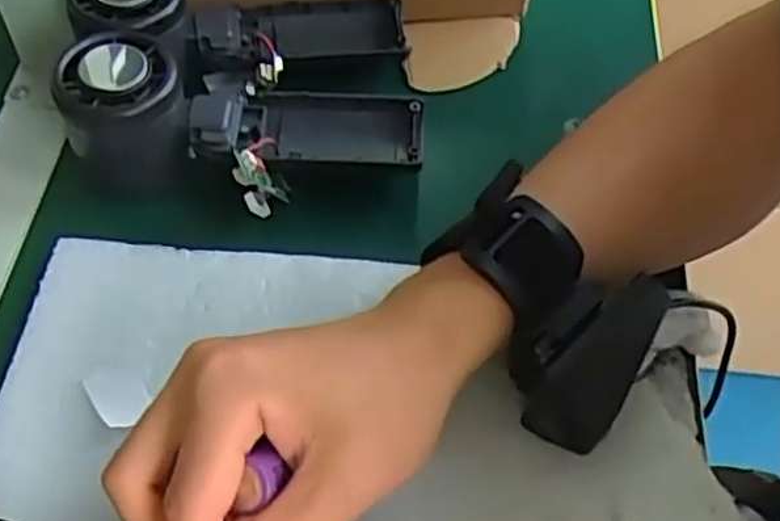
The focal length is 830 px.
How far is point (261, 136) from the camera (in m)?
0.361
